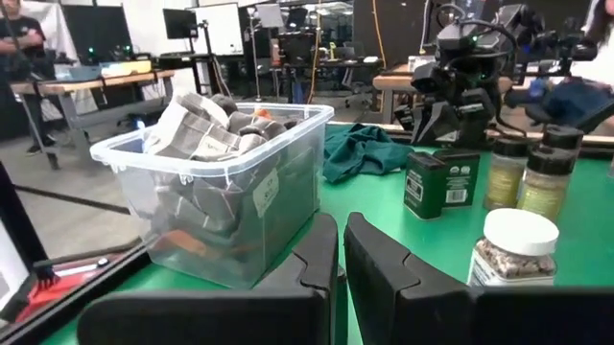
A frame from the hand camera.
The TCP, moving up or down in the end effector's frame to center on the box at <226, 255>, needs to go 12.8 centimetres down.
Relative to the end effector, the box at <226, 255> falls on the left.
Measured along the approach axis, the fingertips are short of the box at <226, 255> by 17.1 centimetres.
